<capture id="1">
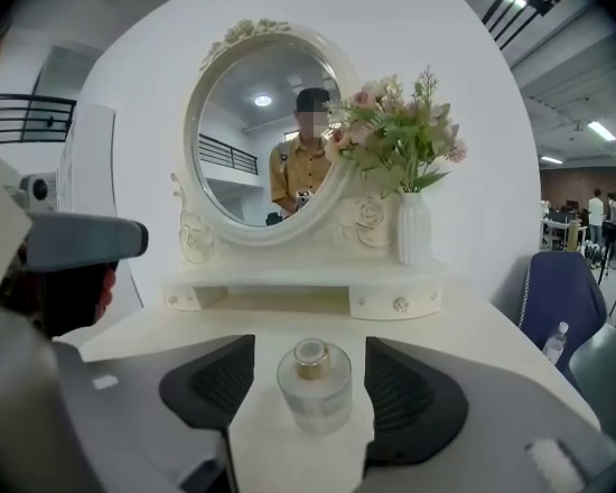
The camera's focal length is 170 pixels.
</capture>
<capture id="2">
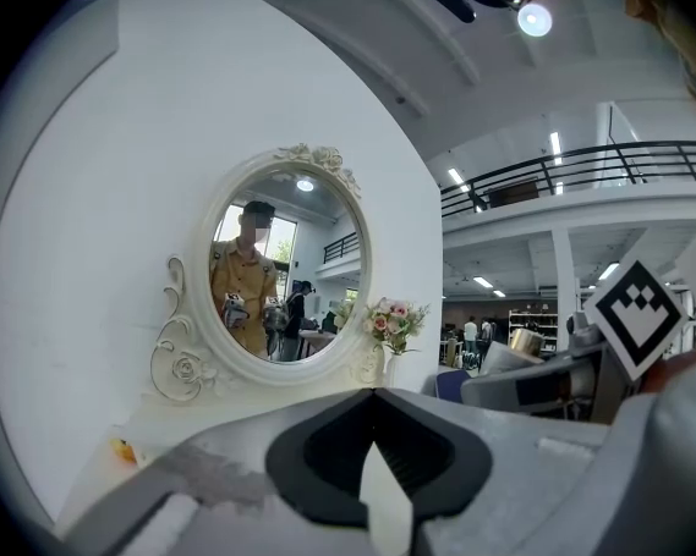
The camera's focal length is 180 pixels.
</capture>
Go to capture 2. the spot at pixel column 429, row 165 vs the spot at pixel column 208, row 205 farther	the spot at pixel column 429, row 165
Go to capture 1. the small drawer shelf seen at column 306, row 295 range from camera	414 millimeters
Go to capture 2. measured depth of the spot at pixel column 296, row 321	496 millimeters
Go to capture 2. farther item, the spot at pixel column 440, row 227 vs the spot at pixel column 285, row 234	the spot at pixel column 440, row 227
